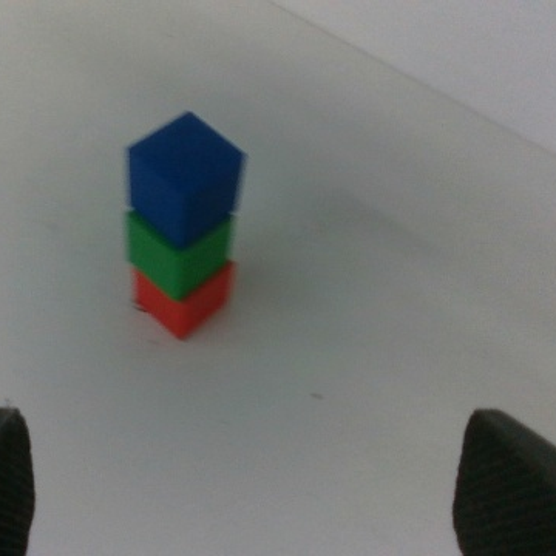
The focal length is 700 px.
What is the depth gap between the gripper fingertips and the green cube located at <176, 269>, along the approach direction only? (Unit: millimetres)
306 millimetres
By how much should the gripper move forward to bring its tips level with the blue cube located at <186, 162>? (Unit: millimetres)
290 millimetres
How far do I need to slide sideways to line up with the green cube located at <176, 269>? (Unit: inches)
Left: 1.0 inches
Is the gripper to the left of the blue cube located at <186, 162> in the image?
No
